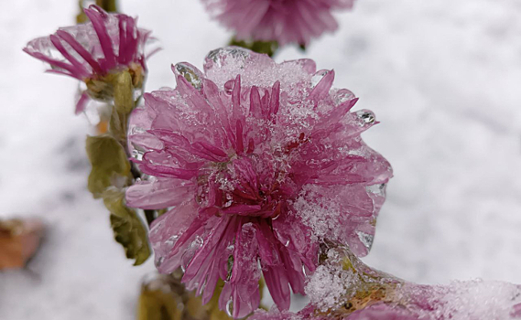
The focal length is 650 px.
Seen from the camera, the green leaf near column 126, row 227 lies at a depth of 0.137 metres.
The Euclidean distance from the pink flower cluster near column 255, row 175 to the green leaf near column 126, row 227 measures 0.041 metres.
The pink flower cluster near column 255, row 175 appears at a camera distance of 0.109 metres.
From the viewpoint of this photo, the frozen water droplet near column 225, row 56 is 0.119 metres away.
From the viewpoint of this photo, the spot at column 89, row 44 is 0.129 metres away.
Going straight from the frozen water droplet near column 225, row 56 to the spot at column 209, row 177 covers 0.024 metres.
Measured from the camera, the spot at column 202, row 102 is 0.112 metres away.
